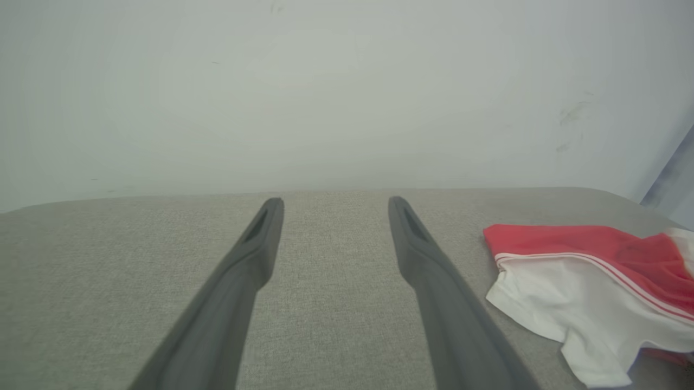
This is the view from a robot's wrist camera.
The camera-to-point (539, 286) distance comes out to 0.225 meters.
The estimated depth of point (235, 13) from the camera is 0.437 meters.
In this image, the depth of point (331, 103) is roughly 0.536 meters.
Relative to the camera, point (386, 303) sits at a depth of 0.229 meters.
